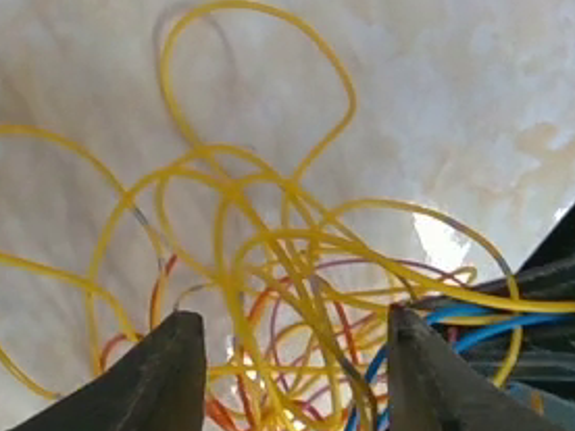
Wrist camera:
range to the spot at (213,425): 24.9 cm
the spot at (213,425)–the spot at (86,132) distance: 10.0 cm
camera-to-spot at (86,132) distance: 20.8 cm
